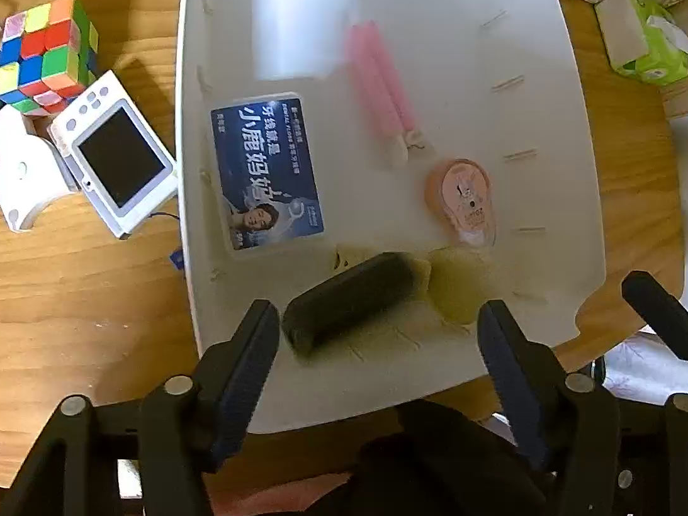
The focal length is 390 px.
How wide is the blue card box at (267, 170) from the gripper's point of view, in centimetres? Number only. 5.2
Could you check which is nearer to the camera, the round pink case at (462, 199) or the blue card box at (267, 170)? blue card box
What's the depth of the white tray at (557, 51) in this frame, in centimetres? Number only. 23.2
